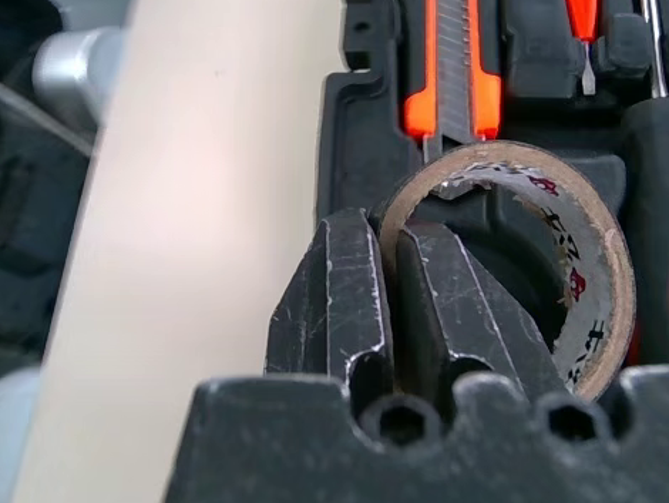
> Tell me the distance between the spot at pixel x=481, y=245 and the spot at pixel x=342, y=230. Use inches. No need to be exact.
2 inches
> Tell me the distance between the spot at pixel x=601, y=346 and the spot at pixel x=236, y=110. Use inches. No need to be exact.
6 inches
> Tell me the distance between the spot at pixel x=642, y=131 and the tape roll located at x=599, y=291. Use inches. No need to be exact.
3 inches
> Tell me the distance between the spot at pixel x=619, y=302 and the spot at pixel x=367, y=50. Use inches. No need to be exact.
4 inches
> What's the camera depth reading for the tape roll located at x=599, y=291 (inches)? No need to be exact.
4 inches
> What's the camera depth reading for the spot at pixel x=342, y=230 (inches)? No need to be exact.
3 inches
> For this image, determine the depth of the spot at pixel x=481, y=245. Use inches. No need to be exact.
5 inches
